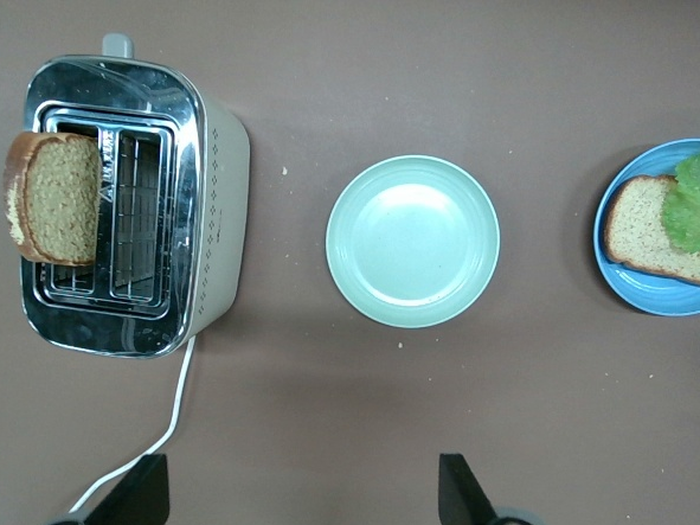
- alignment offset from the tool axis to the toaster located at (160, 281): left 139mm; up 49mm
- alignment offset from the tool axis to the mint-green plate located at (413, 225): right 103mm; up 104mm
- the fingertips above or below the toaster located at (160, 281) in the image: below
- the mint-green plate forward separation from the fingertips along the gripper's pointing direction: 392mm
